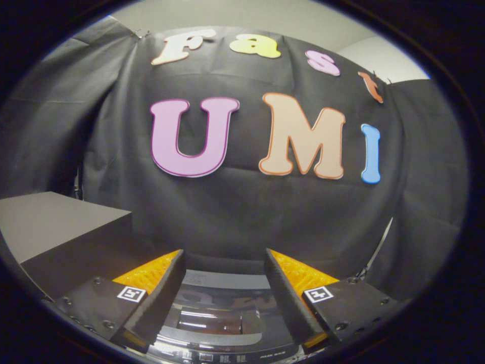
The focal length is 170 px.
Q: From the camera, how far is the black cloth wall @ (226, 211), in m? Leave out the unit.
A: 0.516
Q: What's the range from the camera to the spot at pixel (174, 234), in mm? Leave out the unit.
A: 526
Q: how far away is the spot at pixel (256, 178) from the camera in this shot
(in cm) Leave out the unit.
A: 49.6
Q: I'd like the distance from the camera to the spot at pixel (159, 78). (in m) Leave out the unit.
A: 0.446
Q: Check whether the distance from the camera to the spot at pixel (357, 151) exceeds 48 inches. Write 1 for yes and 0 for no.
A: 0
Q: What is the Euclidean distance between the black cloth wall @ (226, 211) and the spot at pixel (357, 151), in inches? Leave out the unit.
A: 21.6
